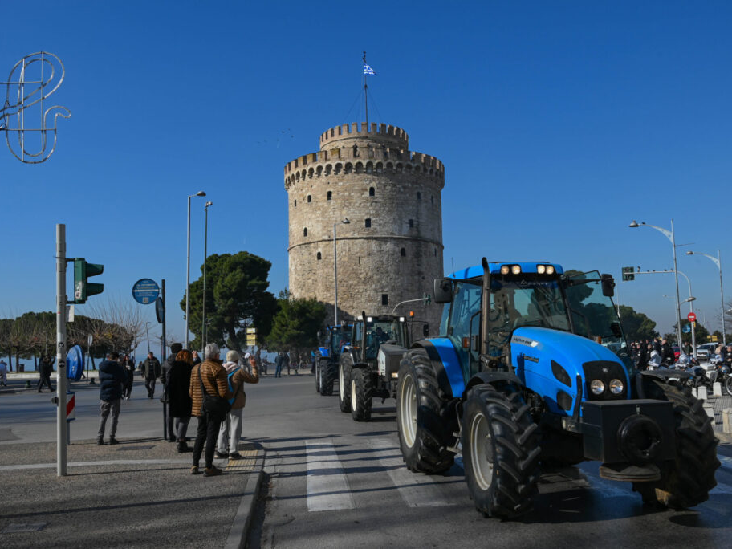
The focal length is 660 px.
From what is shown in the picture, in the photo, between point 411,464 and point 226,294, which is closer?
point 411,464

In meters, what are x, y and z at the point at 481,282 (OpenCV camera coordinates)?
(1.34, 0.09, 7.61)

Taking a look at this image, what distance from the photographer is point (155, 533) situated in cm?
561

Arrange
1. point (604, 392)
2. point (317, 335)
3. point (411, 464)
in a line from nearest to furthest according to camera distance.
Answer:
point (604, 392), point (411, 464), point (317, 335)

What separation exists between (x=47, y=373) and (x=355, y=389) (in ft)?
65.5

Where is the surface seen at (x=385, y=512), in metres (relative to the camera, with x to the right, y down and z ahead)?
(0.19, 2.29, 6.34)

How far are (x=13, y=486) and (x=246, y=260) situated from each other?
51.6m

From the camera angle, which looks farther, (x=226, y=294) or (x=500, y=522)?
(x=226, y=294)

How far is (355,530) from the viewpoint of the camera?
577cm

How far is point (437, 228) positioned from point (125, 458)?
5574 centimetres

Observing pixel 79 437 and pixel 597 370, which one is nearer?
pixel 597 370

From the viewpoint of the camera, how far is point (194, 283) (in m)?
59.9

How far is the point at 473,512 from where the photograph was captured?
20.2 ft

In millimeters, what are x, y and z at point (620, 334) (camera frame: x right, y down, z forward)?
(3043, 713, 7790)

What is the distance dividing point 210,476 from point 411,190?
176 feet

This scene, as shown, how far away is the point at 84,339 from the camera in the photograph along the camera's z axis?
2133 inches

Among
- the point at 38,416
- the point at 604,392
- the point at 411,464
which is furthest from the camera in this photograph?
the point at 38,416

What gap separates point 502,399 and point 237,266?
5423cm

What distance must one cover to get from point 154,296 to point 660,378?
823 centimetres

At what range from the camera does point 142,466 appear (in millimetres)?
8790

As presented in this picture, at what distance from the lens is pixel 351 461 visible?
9241mm

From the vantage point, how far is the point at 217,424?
8.08 metres

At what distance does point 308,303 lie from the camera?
58.1m
